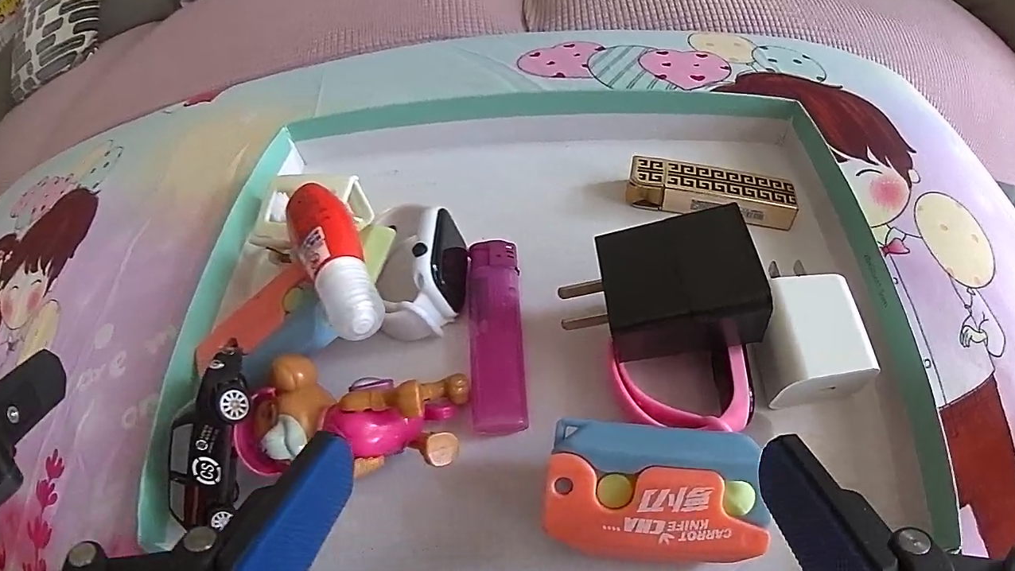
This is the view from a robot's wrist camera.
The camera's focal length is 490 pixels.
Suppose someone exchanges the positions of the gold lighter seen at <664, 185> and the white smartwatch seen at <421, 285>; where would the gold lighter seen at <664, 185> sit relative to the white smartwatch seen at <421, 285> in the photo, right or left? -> left
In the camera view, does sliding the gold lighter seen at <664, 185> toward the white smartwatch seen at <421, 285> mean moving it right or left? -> left
